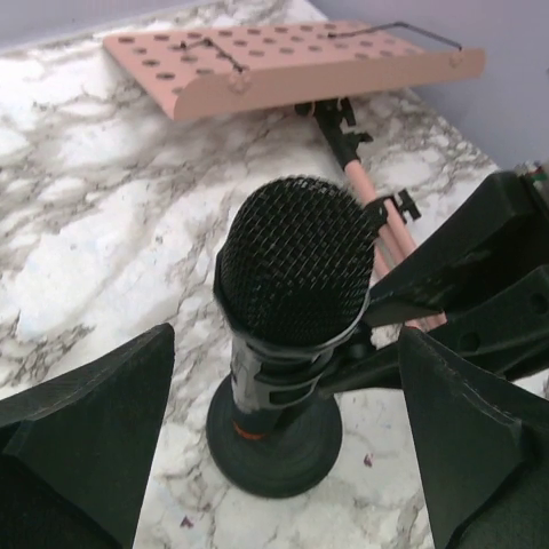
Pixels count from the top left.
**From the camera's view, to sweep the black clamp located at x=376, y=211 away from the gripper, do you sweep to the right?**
Yes

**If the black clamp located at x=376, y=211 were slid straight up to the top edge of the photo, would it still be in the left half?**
No

